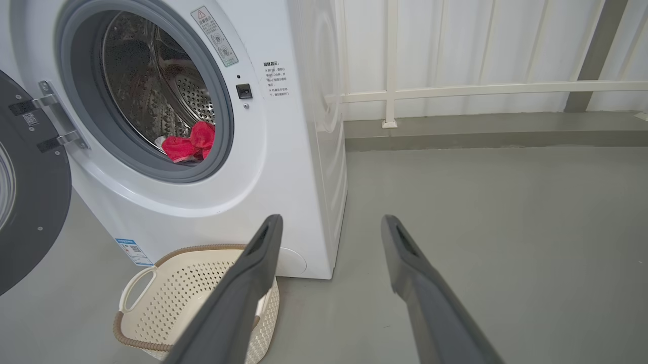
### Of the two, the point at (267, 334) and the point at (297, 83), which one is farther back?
The point at (267, 334).

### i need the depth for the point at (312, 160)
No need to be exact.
43 centimeters.

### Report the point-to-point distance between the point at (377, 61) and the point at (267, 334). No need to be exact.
121 centimeters.

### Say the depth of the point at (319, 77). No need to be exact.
46 centimeters.

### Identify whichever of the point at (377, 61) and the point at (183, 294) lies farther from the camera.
The point at (377, 61).

